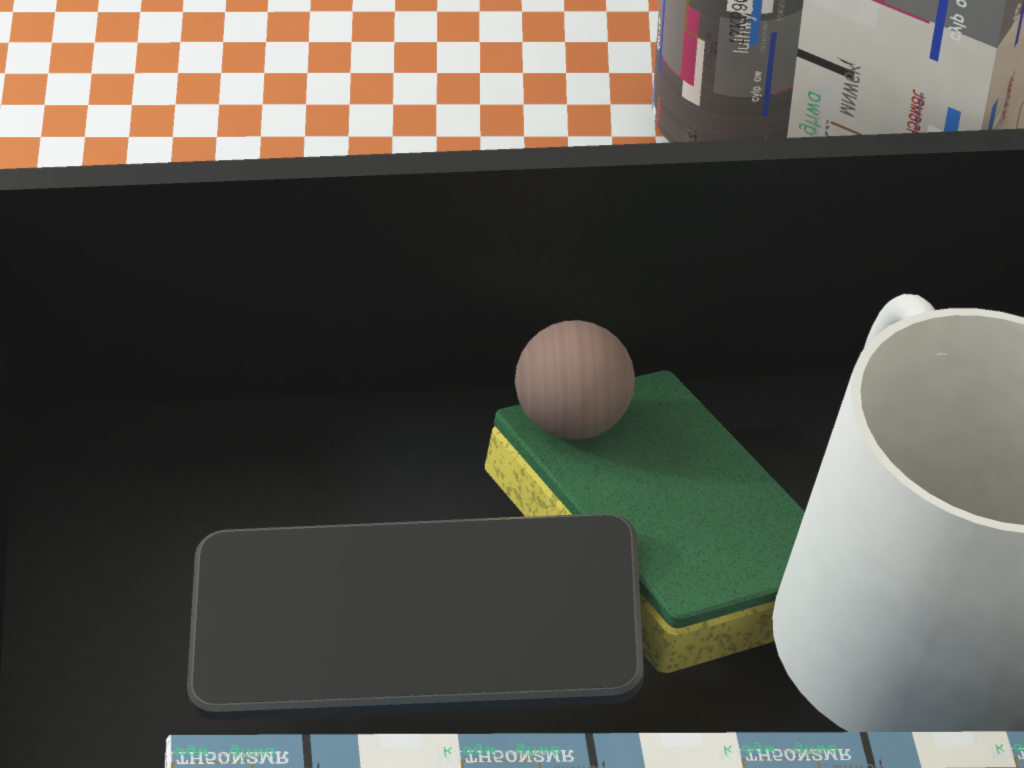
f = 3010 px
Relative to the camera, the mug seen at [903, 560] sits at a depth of 87.6 centimetres.
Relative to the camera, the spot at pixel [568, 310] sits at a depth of 105.4 centimetres.
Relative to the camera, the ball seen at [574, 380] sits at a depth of 98.5 centimetres.
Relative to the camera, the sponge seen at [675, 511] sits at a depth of 99.0 centimetres.
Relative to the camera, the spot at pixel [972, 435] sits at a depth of 95.2 centimetres.
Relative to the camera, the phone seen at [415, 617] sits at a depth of 94.9 centimetres.
